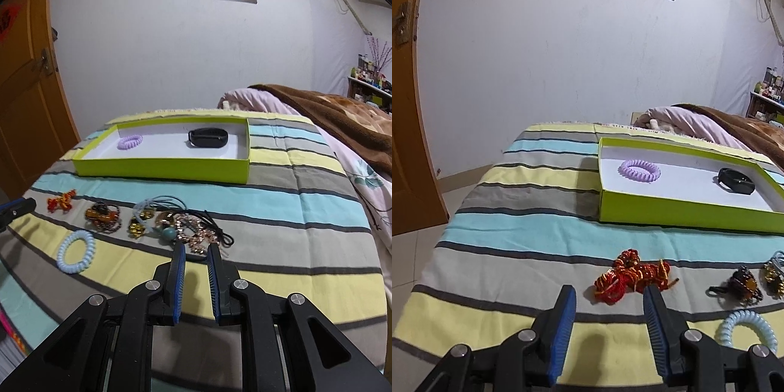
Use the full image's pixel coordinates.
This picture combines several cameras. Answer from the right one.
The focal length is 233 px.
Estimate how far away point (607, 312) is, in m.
0.157
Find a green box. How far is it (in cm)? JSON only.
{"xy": [687, 216], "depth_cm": 22.4}
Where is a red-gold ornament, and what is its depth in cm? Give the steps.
Location: (633, 281)
Edges: (594, 284), (668, 263)
Span in pixels = sqrt((668 - 594)^2 + (284 - 263)^2) = 77 px
Actual span ≈ 5.8 cm
Distance = focal length * actual span / span in pixels = 233 * 5.8 / 77 = 17.6 cm
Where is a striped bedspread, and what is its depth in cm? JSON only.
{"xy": [521, 235], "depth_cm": 20.0}
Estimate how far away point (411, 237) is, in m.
0.792
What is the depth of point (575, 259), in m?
0.190
